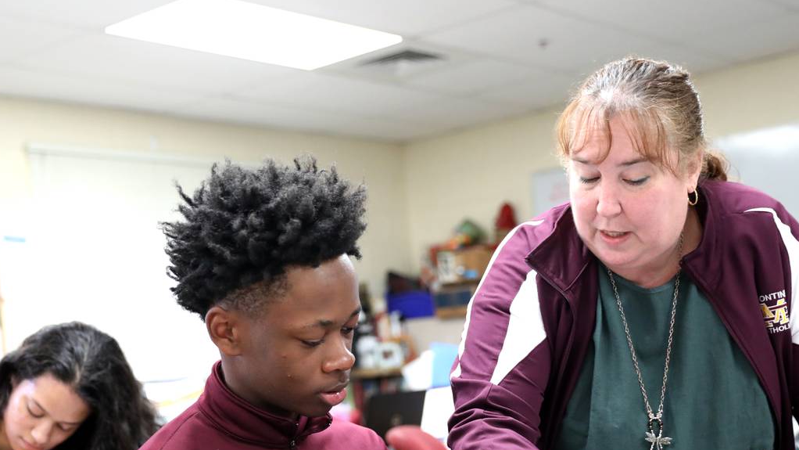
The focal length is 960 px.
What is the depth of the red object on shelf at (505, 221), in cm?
633.2
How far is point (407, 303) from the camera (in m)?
6.85
